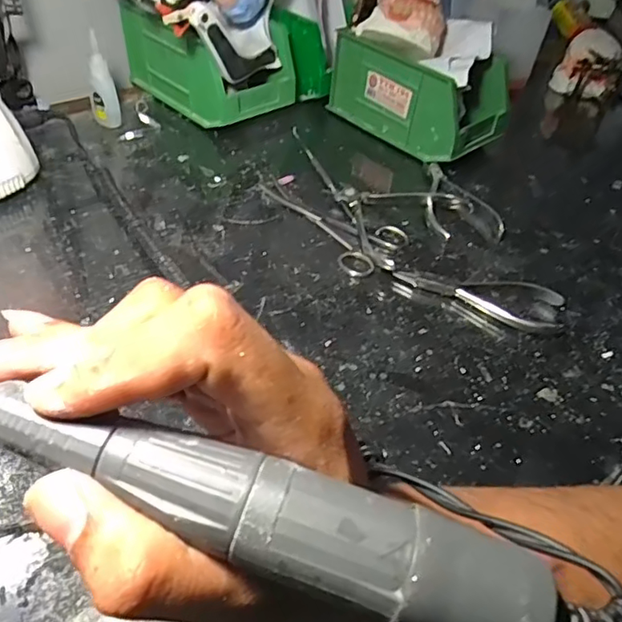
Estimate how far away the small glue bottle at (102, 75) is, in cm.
52.7
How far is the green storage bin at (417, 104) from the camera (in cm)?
58.6
